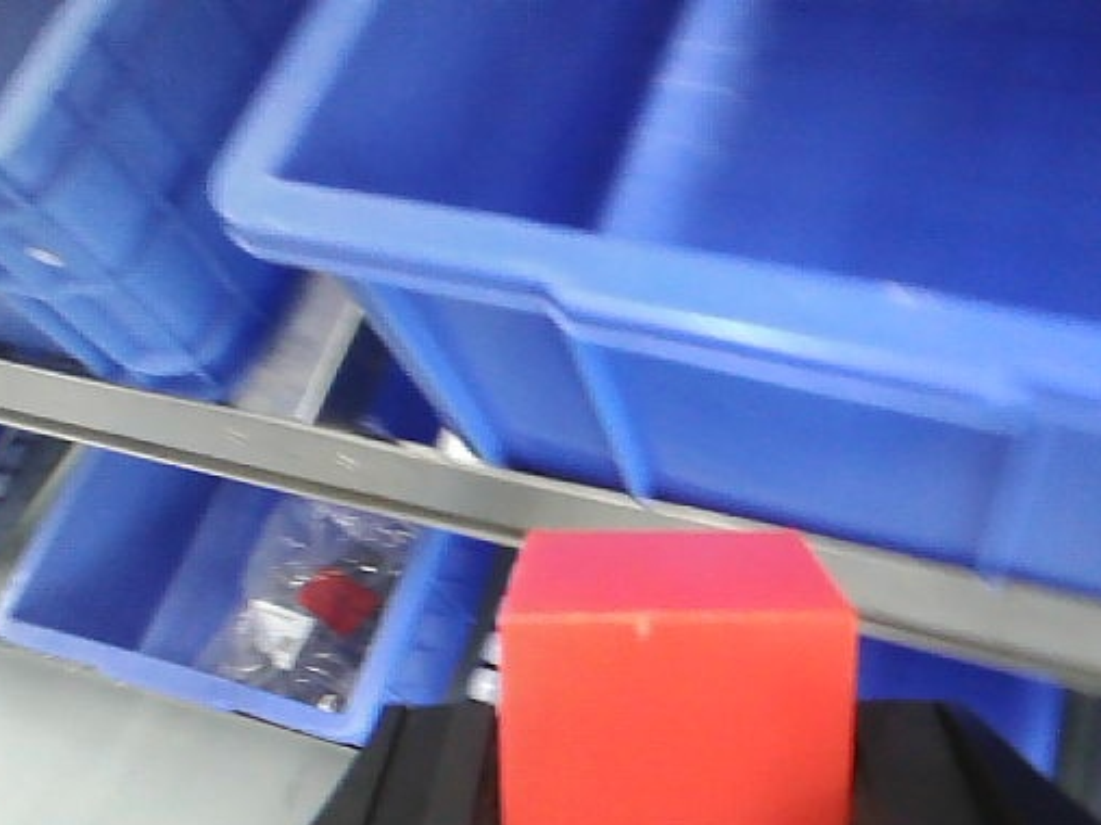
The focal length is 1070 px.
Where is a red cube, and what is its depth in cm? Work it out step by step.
Pixel: (678, 726)
Edges: (500, 734), (852, 734)
Apparent span = 852 - 500 = 352 px
Physical span ~ 3.4 cm
Depth = focal length * physical span / apparent span = 1070 * 3.4 / 352 = 10.3 cm
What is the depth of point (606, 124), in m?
0.55
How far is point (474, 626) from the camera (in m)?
1.03
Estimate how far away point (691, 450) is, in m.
0.39
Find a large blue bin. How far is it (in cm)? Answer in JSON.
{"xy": [124, 587], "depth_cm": 105.5}
